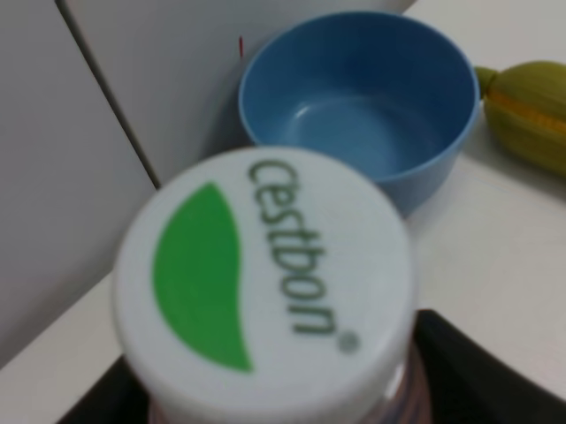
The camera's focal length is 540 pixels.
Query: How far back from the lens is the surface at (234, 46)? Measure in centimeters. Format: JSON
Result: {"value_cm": 25.5}
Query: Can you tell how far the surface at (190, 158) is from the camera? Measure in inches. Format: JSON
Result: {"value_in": 10.8}
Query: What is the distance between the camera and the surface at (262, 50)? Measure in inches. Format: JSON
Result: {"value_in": 10.0}
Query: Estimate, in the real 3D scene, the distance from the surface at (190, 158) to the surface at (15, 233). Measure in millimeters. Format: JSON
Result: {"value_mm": 91}
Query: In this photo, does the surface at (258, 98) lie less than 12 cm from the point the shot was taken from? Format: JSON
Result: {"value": false}
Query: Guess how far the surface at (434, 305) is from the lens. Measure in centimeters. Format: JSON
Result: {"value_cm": 23.8}
